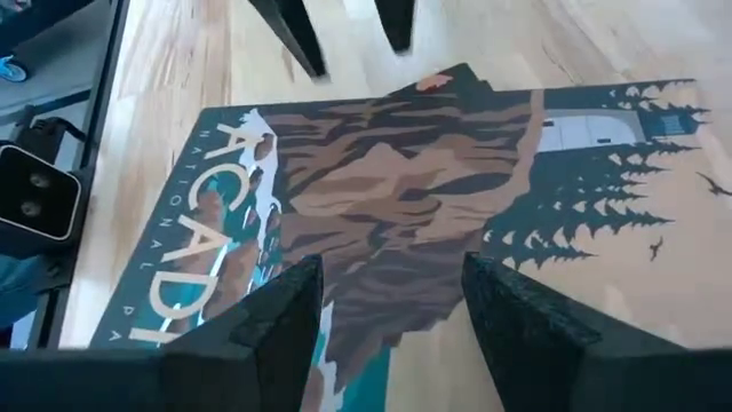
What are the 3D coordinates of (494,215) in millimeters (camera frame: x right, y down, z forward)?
(58, 4, 166)

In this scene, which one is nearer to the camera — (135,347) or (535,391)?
(535,391)

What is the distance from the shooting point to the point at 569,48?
7.88 inches

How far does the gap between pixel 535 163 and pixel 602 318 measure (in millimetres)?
120

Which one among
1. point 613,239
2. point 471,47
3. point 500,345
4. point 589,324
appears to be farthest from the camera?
point 471,47

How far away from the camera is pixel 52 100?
0.286m

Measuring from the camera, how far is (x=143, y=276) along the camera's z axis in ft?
0.626

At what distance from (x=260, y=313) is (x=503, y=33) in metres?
0.215

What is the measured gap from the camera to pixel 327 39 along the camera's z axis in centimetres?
24.7

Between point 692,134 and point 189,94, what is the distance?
11.14 inches

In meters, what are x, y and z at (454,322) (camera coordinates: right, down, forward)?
(0.036, 0.047, 0.149)

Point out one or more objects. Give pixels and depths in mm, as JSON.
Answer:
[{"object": "top cover", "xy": [378, 206], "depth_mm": 178}]

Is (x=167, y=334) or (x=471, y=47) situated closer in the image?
(x=167, y=334)

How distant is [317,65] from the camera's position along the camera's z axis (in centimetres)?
16.4

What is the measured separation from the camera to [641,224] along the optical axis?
0.151 metres

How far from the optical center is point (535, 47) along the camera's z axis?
0.673 feet

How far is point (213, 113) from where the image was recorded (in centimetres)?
23.6

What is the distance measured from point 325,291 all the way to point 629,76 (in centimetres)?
18.3
